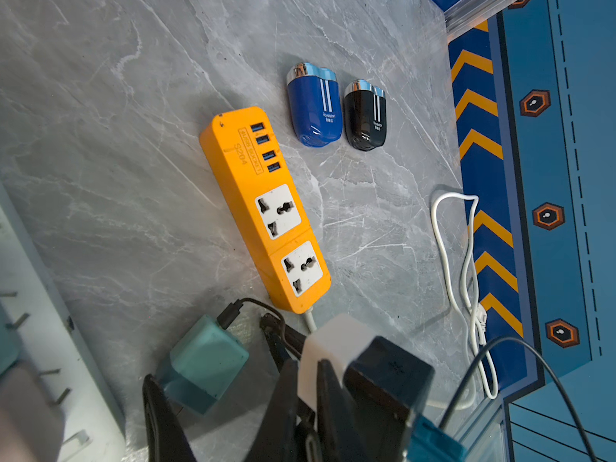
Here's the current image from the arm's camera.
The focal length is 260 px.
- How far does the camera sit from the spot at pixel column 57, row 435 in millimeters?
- 116 mm
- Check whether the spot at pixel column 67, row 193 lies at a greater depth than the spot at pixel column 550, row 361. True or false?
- false
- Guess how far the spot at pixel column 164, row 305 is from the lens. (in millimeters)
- 185 mm
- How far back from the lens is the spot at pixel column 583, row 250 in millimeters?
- 441 mm
